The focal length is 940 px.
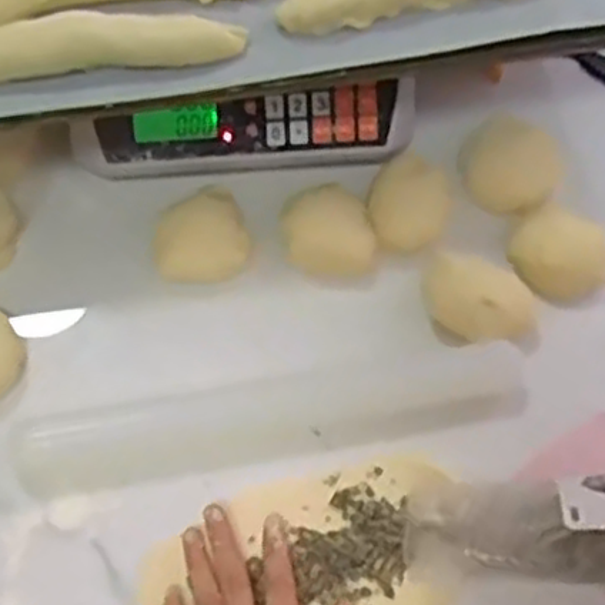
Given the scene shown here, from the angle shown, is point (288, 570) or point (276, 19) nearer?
point (288, 570)

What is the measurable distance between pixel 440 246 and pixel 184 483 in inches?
9.30

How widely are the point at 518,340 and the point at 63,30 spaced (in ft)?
1.117

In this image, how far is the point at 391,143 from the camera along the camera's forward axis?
660 mm

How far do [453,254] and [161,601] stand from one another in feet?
0.971

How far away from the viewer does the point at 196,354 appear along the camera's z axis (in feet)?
1.975

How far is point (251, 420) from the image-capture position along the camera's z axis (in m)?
0.594

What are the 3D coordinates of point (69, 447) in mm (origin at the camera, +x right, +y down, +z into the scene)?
(-142, 88, 565)

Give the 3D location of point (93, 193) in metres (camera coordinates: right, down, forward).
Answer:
(-0.145, -0.076, 0.649)

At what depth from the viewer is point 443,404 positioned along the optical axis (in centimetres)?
60.6

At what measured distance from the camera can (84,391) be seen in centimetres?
57.8

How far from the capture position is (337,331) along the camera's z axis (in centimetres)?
61.9

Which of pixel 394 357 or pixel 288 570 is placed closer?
pixel 288 570

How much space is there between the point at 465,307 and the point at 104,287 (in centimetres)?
23.8

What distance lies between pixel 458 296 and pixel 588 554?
0.203m

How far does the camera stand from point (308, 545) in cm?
56.1

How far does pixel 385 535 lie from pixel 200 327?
17.6 cm

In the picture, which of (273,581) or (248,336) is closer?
(273,581)

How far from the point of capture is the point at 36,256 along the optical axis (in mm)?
631

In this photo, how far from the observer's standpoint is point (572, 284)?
0.648m

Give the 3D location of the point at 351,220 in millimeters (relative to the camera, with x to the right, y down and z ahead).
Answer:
(33, -55, 634)
